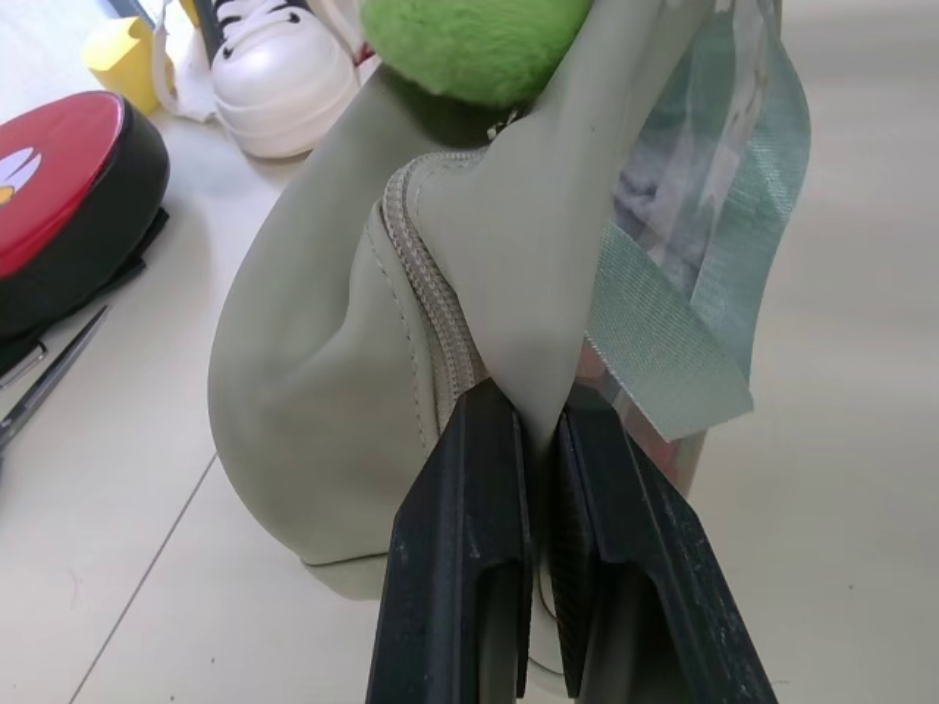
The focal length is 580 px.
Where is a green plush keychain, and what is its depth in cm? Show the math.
Position in the image: (487, 52)
Endpoints: (377, 53), (564, 53)
Apparent size = 564 - 377 = 187 px
Actual size ≈ 3.7 cm
Distance = focal length · actual size / apparent size = 580 · 3.7 / 187 = 11.5 cm
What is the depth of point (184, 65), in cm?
52.4
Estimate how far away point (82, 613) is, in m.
0.251
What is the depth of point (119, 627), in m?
0.241
